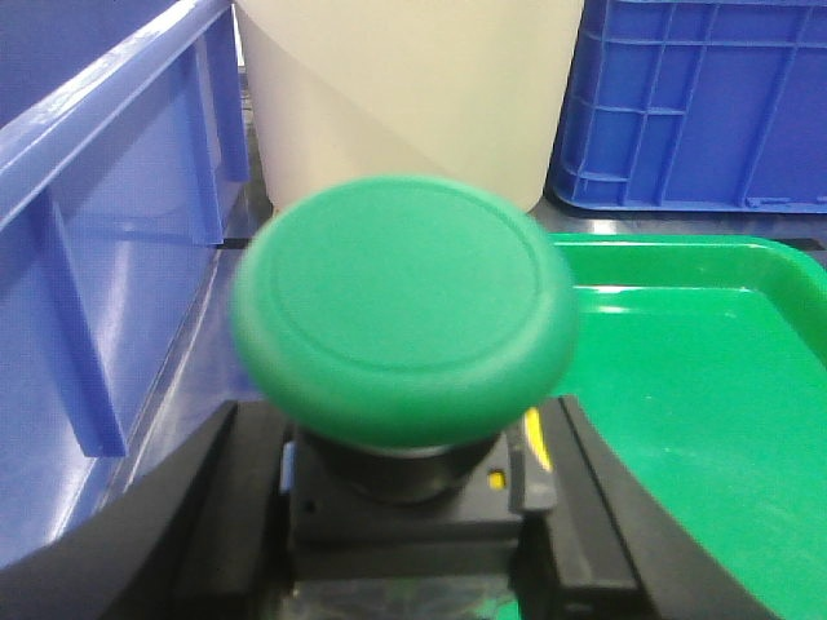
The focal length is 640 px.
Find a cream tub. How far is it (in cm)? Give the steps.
Location: (414, 91)
Edges: (255, 105), (560, 105)
Span in the image = 560 - 255 = 305 px
Physical span ~ 21.7 cm
Depth = focal length * physical span / span in the image = 640 * 21.7 / 305 = 45.5 cm
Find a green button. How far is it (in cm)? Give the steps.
Location: (403, 330)
Edges: (231, 314), (579, 314)
Span in the image = 579 - 231 = 348 px
Physical span ~ 4.0 cm
Depth = focal length * physical span / span in the image = 640 * 4.0 / 348 = 7.4 cm
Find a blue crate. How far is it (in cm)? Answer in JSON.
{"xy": [118, 258], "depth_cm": 30.3}
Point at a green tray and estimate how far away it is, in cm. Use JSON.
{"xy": [724, 428], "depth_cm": 33.0}
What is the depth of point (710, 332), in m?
0.394
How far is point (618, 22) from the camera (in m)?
0.439
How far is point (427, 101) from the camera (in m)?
0.438
